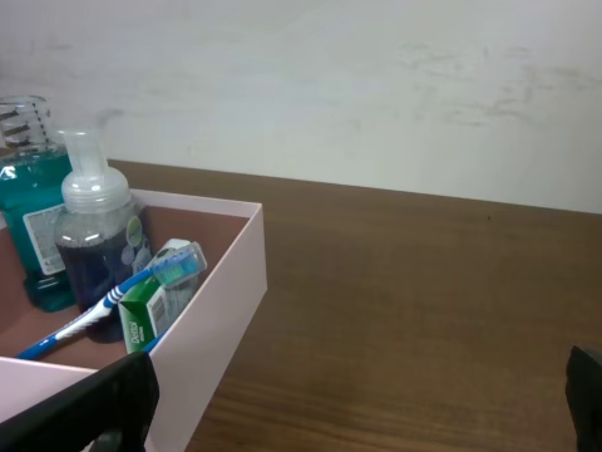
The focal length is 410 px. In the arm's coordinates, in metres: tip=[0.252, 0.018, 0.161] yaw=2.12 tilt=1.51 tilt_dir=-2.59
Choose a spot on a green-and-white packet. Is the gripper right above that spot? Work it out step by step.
Green-and-white packet: at (142, 319)
Spot straight below the gripper: below the picture
Gap right in the picture ≈ -0.146 m
Gap up in the picture ≈ 0.161 m
Picture right, in the arm's axes = (cos(yaw), sin(yaw)) = (cos(2.12), sin(2.12)) = (-0.522, 0.853)
Picture up, in the arm's axes = (-sin(yaw), cos(yaw)) = (-0.853, -0.522)
Move = gap right × picture right + gap up × picture up = -0.146 × (-0.522, 0.853) + 0.161 × (-0.853, -0.522) = (-0.061, -0.209) m
New position = tip + move = (0.252, 0.018) + (-0.061, -0.209) = (0.191, -0.191) m
Distance to move = √((-0.061)² + (-0.209)²) = 0.218 m
Lined up (within 0.02 m)? 0.218 ≥ 0.02, so no
